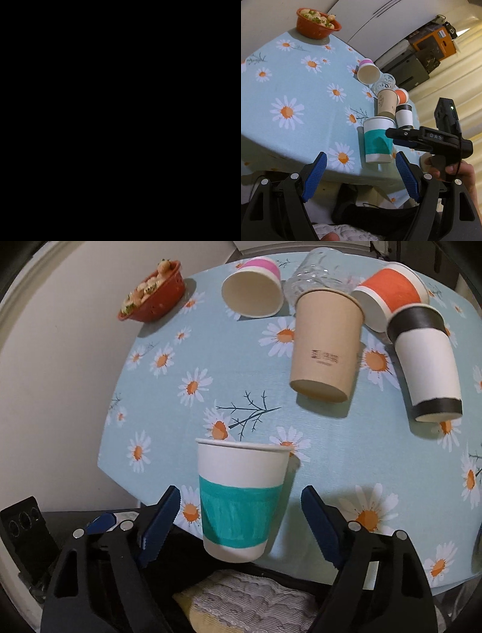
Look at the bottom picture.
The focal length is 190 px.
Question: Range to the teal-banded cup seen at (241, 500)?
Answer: approx. 11.2cm

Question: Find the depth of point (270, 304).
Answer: approx. 17.7cm

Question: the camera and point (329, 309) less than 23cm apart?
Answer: yes

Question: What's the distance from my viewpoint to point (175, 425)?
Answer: approx. 22.7cm

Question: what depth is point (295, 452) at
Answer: approx. 16.0cm

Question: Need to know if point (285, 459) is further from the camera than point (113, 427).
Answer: no

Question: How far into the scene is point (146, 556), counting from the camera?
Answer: approx. 6.4cm

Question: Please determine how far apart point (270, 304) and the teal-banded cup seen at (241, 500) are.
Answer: approx. 21.6cm

